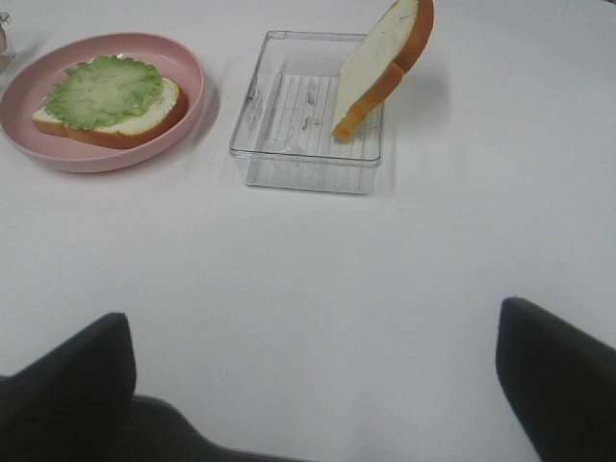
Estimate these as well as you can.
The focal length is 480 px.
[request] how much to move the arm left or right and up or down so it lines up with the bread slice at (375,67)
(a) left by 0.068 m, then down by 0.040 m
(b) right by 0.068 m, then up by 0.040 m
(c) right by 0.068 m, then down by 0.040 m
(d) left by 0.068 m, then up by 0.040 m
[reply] (b) right by 0.068 m, then up by 0.040 m
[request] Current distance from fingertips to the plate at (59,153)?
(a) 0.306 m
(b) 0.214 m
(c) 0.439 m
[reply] (c) 0.439 m
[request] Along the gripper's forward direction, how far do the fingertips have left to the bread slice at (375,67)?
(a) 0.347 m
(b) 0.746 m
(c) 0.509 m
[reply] (a) 0.347 m
